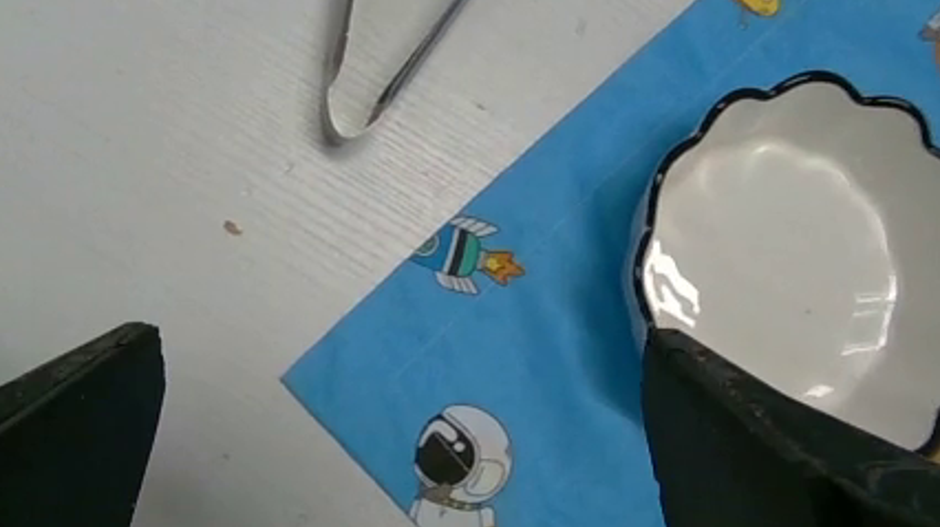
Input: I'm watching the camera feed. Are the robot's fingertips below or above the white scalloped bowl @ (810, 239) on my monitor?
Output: below
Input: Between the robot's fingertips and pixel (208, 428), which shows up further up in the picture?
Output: the robot's fingertips
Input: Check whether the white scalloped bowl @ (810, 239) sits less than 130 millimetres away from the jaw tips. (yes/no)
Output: no
